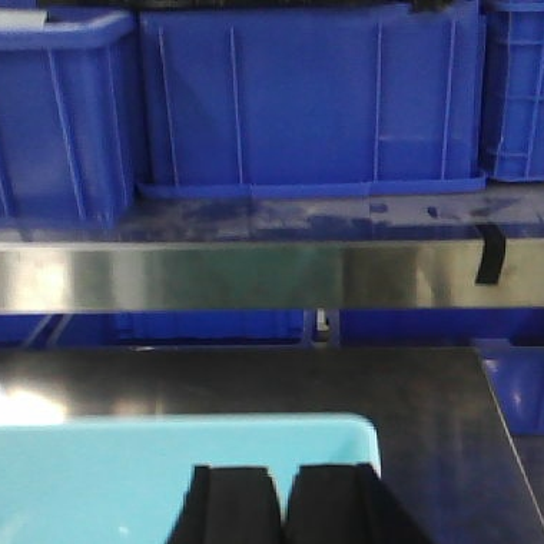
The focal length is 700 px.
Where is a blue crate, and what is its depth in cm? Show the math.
Pixel: (288, 100)
Edges: (148, 107), (478, 95)
Span in the image = sqrt((478 - 148)^2 + (107 - 95)^2) = 330 px
Real span ≈ 31.6 cm
Distance = focal length * real span / span in the image = 700 * 31.6 / 330 = 67.0 cm
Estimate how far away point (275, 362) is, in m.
0.594
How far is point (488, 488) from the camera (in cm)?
44.8
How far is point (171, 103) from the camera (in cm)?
68.4
